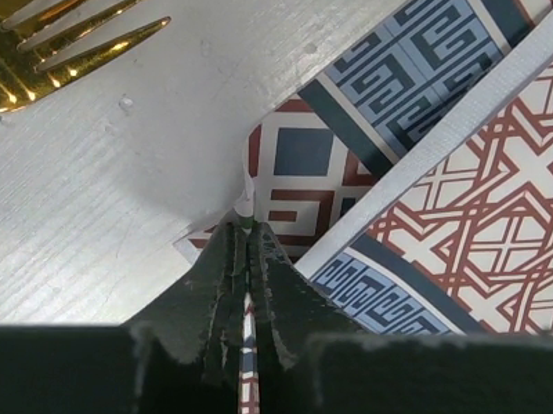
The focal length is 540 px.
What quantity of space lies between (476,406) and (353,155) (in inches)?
4.38

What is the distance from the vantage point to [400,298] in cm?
16.9

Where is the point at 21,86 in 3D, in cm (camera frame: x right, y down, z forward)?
(-5.7, -2.7, 11.6)

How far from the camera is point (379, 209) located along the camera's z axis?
146 mm

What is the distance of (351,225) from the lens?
148mm

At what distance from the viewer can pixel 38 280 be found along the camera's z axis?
15.0 cm

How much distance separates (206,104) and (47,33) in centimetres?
3.8

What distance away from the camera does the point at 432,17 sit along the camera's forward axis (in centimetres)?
12.2

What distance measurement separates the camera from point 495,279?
6.68 inches

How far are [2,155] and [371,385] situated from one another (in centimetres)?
12.1

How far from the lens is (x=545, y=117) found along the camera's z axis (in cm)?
14.1

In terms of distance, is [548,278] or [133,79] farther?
[548,278]

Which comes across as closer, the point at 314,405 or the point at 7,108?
the point at 314,405

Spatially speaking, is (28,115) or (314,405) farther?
(28,115)

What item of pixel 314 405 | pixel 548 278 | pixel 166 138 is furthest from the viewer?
pixel 548 278

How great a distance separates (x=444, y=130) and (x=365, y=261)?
4.4 centimetres

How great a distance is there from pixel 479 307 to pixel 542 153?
5.4 cm

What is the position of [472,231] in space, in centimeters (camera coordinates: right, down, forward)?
(5.6, 0.7, 15.8)

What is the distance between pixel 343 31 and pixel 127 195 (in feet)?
0.220

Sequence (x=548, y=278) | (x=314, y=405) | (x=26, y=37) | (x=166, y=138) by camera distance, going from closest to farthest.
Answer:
(x=314, y=405)
(x=26, y=37)
(x=166, y=138)
(x=548, y=278)

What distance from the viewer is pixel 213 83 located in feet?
0.409

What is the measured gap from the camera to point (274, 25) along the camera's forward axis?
119mm

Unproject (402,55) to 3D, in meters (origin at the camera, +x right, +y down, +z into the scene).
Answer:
(0.030, -0.036, 0.127)
